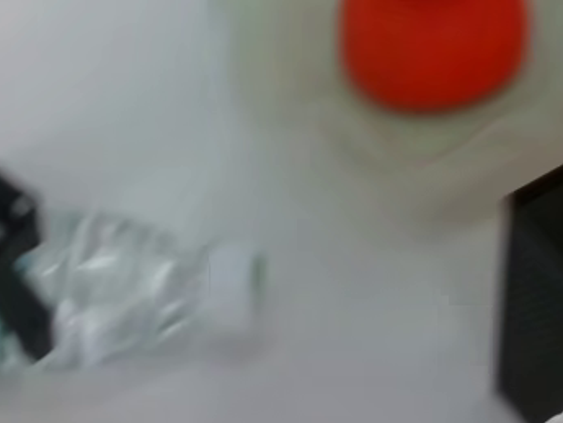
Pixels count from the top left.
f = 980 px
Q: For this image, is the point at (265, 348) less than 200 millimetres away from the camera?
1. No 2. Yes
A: 1. No
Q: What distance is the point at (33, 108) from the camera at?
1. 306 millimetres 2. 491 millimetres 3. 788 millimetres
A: 2. 491 millimetres
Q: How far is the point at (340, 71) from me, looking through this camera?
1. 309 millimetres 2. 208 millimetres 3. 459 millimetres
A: 3. 459 millimetres
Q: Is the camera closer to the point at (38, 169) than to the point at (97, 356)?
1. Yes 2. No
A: 2. No
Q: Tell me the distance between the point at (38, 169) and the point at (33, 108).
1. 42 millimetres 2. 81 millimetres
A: 1. 42 millimetres
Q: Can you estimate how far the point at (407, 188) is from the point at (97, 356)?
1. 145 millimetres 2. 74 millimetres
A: 1. 145 millimetres
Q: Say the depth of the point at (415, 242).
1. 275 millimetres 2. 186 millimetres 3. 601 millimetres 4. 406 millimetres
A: 4. 406 millimetres
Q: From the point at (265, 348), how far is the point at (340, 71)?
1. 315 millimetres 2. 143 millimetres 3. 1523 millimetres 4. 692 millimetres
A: 2. 143 millimetres
